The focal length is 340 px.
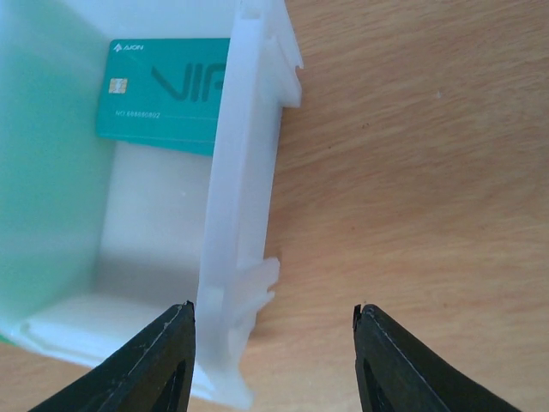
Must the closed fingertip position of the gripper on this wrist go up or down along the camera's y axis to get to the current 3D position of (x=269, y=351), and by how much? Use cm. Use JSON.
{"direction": "down", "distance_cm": 4.1}

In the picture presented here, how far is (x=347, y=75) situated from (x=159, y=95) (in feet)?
0.32

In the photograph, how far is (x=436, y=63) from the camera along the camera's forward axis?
0.534 ft

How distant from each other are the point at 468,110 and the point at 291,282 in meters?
0.12

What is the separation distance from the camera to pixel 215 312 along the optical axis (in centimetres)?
9.9

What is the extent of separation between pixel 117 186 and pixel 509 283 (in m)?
0.20

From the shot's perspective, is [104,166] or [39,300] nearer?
[39,300]

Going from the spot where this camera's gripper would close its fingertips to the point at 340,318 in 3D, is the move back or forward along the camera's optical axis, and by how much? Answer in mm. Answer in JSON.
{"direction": "forward", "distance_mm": 68}

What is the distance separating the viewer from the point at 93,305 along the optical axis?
175 millimetres

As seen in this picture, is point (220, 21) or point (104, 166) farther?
point (104, 166)

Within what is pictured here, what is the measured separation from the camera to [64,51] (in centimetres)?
15.9

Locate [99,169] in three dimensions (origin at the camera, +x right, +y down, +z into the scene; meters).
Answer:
(-0.096, -0.019, 0.186)

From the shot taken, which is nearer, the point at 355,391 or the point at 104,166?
the point at 355,391

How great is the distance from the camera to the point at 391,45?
169mm

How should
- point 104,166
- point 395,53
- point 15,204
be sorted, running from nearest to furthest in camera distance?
point 15,204
point 395,53
point 104,166

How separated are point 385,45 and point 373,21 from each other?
0.049ft

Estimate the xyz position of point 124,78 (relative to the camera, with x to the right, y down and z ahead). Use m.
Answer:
(-0.078, -0.066, 0.178)

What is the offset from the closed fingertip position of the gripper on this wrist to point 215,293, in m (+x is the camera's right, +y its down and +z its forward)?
(-0.017, -0.007, 0.004)

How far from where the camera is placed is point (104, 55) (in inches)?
7.10

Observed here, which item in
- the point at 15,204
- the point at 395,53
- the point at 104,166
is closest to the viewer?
the point at 15,204

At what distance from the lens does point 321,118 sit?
173 millimetres

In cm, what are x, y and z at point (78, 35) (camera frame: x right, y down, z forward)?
(-9.6, -8.3, 16.5)

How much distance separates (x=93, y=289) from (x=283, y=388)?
118 millimetres

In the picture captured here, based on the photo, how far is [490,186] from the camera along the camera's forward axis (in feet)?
0.50

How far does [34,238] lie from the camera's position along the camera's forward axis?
0.15m

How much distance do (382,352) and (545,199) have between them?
12.4 centimetres

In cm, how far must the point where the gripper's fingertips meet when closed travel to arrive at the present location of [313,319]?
7.7
